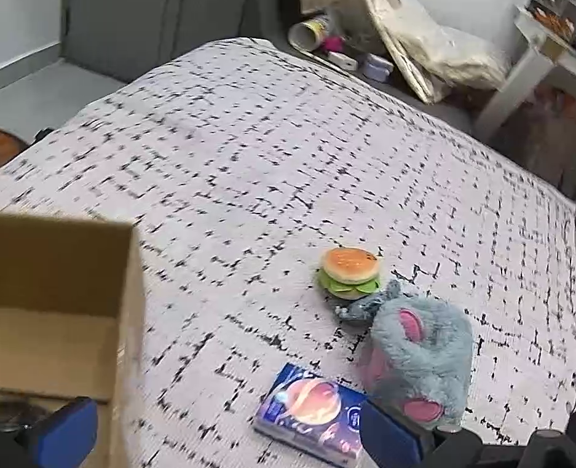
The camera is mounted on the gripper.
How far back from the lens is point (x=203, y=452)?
I'd say 25.5 centimetres.
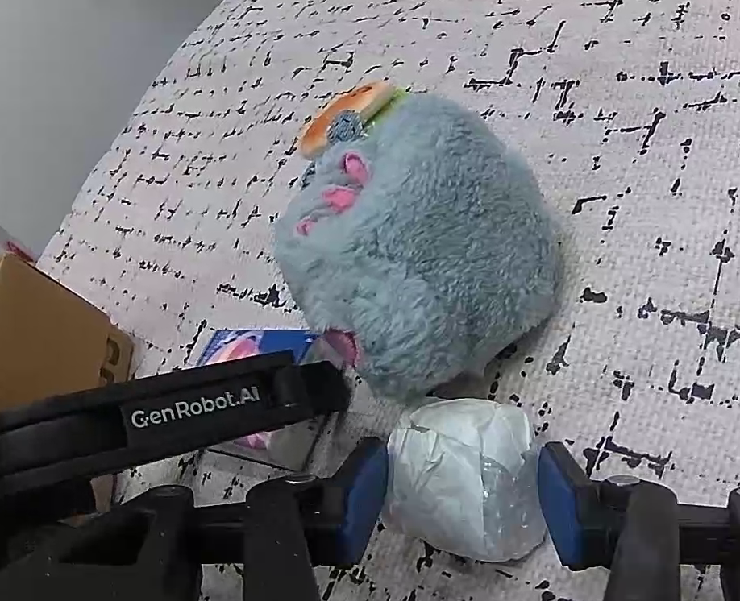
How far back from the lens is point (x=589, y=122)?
I'd say 21.7 centimetres.
